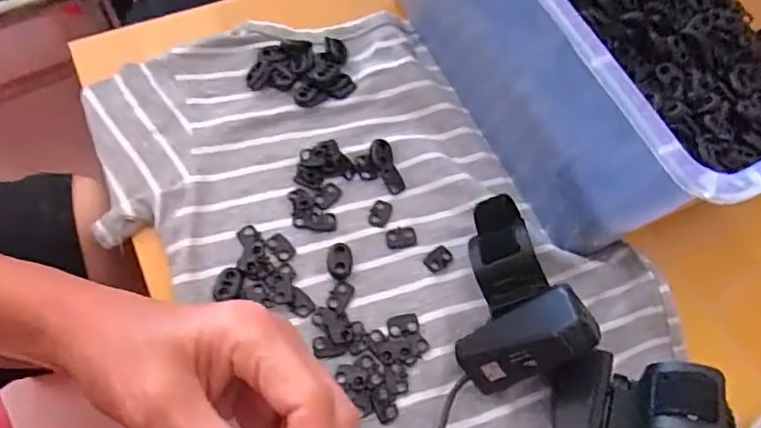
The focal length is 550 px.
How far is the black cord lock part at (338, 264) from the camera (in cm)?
32.6
